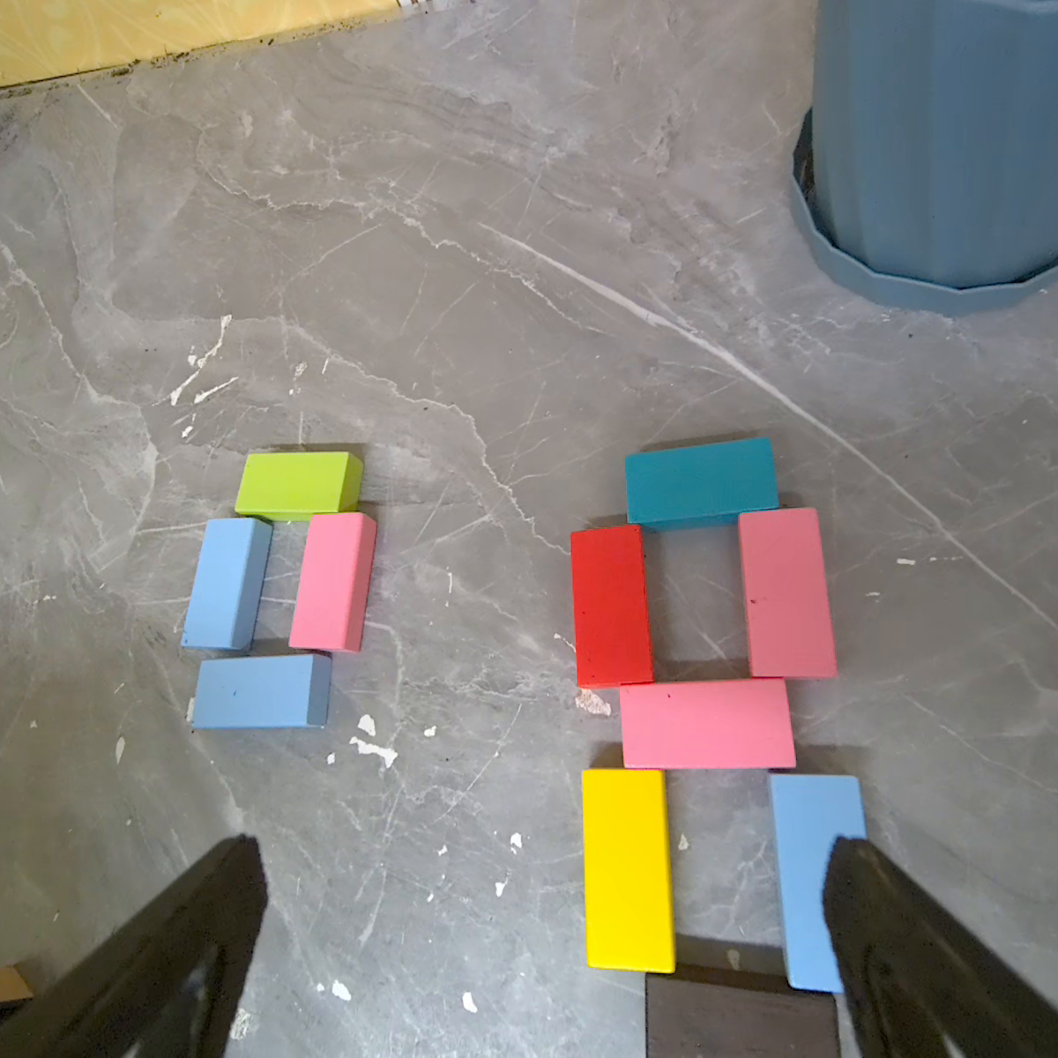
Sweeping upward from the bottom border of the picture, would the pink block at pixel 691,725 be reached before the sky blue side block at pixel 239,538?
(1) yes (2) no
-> (1) yes
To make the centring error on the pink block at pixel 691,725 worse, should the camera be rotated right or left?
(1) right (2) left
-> (2) left
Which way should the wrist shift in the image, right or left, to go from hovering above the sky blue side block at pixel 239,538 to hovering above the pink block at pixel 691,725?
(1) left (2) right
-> (2) right
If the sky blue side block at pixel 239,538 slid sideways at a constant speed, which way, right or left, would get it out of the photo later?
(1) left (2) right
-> (2) right
